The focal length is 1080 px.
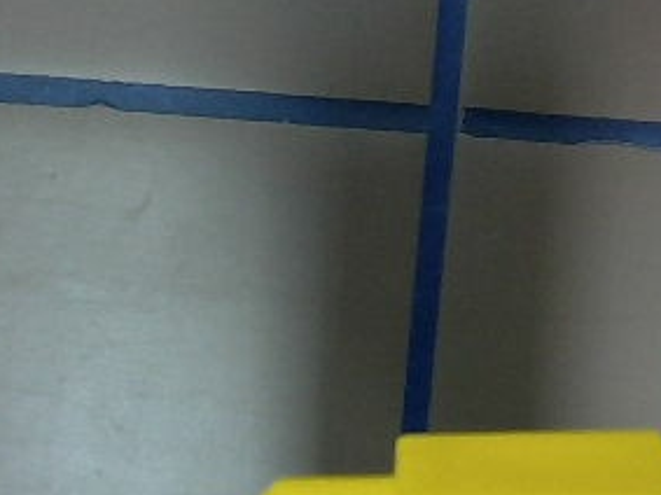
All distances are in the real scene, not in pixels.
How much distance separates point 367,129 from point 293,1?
52mm

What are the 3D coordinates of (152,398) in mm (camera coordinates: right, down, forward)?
(-66, 56, 407)

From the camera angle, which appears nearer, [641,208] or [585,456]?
[585,456]

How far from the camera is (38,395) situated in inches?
16.05

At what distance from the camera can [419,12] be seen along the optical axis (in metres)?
0.382

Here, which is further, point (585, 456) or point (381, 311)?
point (381, 311)

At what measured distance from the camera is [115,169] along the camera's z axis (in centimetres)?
39.3

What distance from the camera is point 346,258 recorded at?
39.7 centimetres

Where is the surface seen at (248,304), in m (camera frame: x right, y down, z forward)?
(-0.030, 0.021, 0.401)

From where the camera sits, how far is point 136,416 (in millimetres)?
408

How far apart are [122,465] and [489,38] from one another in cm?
20.8

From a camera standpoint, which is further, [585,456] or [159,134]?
[159,134]

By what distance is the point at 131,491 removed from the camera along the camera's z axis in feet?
1.356

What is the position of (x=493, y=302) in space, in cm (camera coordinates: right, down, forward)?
(6.1, 2.0, 39.9)

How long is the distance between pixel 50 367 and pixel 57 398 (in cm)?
1.2

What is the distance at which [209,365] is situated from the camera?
0.405 metres

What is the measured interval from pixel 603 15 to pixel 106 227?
19.3cm

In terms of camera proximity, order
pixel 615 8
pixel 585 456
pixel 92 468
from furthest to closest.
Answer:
1. pixel 92 468
2. pixel 615 8
3. pixel 585 456

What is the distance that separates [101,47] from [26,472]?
161 mm

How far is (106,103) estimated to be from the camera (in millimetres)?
390

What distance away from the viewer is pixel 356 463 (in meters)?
0.410

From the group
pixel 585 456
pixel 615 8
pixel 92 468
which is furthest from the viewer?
pixel 92 468

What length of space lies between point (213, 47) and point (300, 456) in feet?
0.506
